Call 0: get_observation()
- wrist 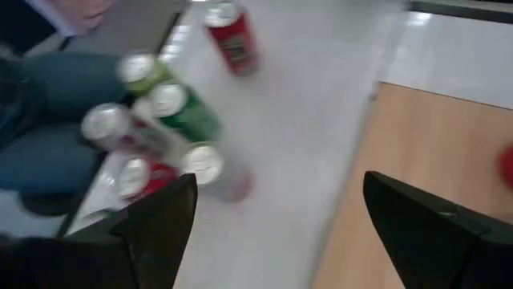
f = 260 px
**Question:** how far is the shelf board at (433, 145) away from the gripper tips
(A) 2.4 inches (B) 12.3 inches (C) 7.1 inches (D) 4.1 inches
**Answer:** B

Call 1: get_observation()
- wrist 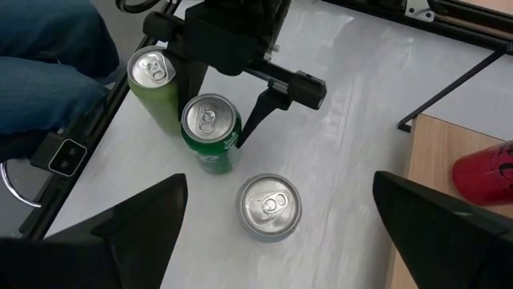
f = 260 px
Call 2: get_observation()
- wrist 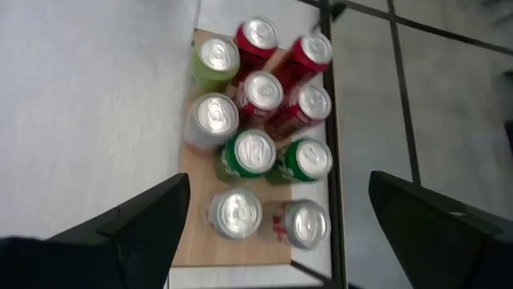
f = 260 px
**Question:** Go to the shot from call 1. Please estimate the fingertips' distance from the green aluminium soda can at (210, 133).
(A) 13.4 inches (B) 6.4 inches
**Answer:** B

